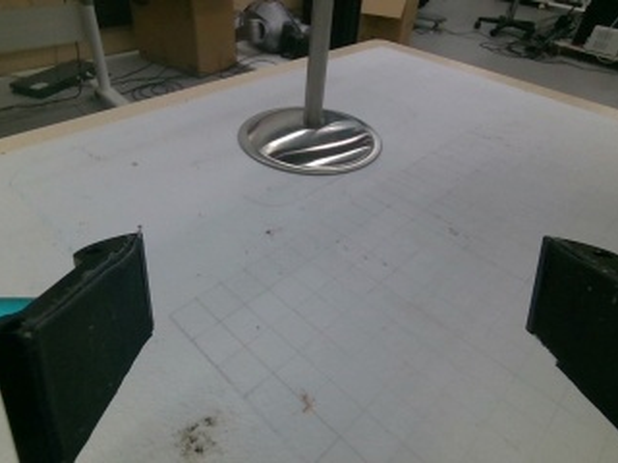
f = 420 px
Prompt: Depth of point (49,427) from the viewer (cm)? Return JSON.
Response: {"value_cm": 5.6}

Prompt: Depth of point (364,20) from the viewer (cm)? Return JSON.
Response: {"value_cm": 256.3}

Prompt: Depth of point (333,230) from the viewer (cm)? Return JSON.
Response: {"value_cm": 32.9}

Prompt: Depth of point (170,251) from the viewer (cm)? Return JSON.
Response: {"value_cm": 29.7}

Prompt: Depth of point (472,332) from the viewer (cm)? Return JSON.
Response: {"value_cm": 26.2}

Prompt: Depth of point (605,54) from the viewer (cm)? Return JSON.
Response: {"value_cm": 293.3}

